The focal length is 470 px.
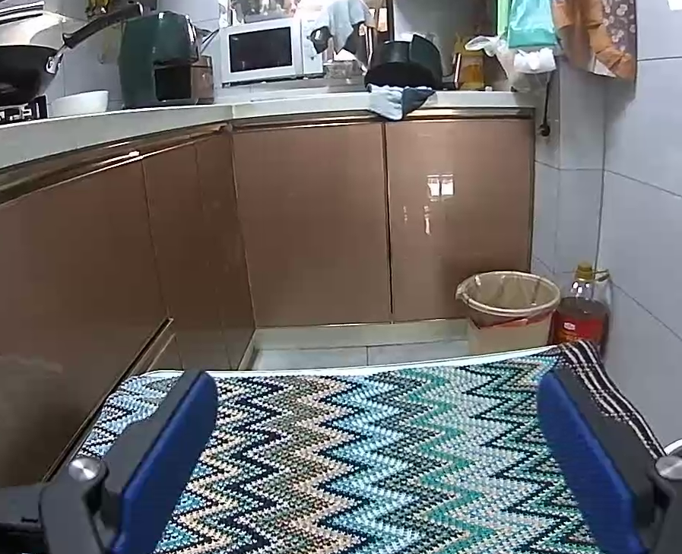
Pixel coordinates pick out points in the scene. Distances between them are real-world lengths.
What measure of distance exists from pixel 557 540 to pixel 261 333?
4.290 ft

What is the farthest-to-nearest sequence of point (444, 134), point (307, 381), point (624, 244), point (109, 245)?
point (444, 134), point (624, 244), point (109, 245), point (307, 381)

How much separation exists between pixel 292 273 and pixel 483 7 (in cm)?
131.2

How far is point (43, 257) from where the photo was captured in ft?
1.565

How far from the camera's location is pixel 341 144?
1302mm

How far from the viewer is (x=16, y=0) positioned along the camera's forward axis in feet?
2.969

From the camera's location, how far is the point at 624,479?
69 mm

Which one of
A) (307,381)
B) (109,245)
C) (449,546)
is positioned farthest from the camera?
(109,245)

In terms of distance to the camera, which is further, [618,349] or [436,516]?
[618,349]

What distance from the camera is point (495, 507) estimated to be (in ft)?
1.130

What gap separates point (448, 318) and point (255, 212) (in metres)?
0.699

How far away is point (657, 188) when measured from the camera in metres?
0.871

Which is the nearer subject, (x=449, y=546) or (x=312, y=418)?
(x=449, y=546)

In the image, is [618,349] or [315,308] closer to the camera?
[618,349]

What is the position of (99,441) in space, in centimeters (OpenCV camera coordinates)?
(-26.5, 18.2, 43.8)

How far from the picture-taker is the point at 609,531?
0.223 feet

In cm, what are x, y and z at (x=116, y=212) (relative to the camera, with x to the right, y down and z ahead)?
(-35.0, -9.4, 66.2)

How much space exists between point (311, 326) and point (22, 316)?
3.695 ft

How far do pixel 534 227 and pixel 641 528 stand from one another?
4.681ft

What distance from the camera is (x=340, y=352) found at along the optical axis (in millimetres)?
1508

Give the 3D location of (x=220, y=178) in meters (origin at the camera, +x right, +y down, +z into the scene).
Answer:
(-0.325, -0.260, 1.207)

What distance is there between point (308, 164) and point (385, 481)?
1.075 meters

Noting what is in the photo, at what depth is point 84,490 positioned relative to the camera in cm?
7.1
